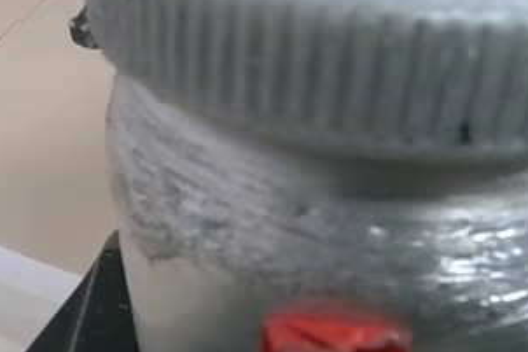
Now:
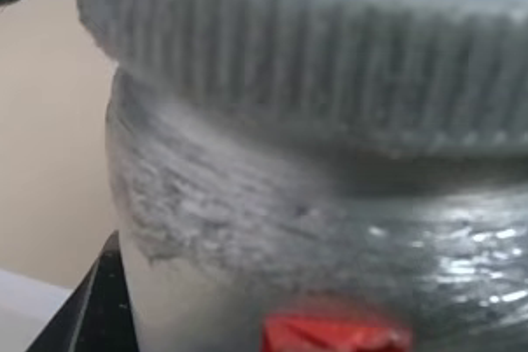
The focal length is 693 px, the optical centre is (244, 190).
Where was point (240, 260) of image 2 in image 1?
moved
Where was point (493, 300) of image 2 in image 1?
moved
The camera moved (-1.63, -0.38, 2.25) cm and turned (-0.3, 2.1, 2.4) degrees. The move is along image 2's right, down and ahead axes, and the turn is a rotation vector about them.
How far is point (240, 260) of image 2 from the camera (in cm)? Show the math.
In image 1: it moved, so can't triangulate
Estimated depth ≈ 5.4 cm
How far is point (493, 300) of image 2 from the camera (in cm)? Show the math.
In image 1: it moved, so can't triangulate
Estimated depth ≈ 5.3 cm
